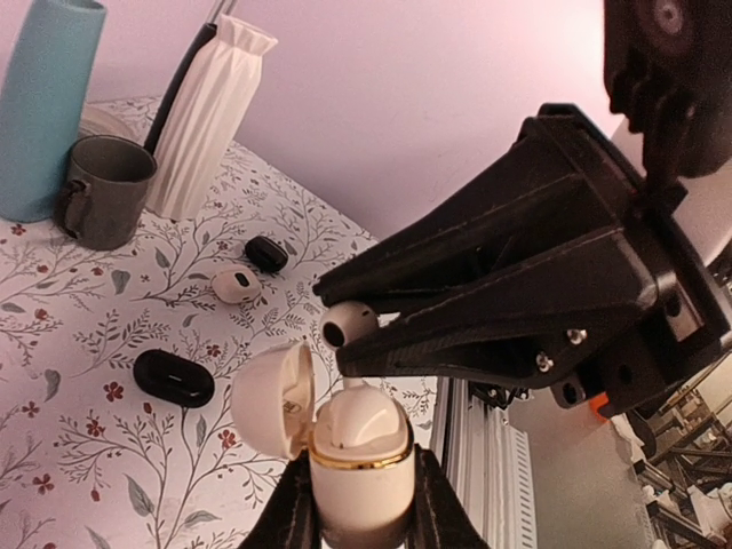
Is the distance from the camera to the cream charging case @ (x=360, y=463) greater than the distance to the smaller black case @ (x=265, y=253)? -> no
